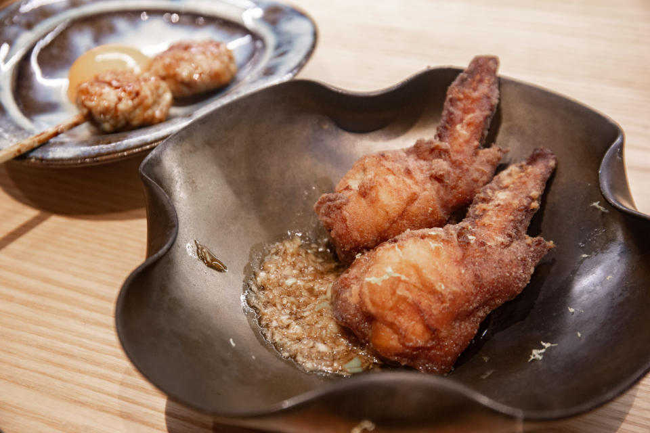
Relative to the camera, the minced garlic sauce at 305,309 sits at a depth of 10.4in.
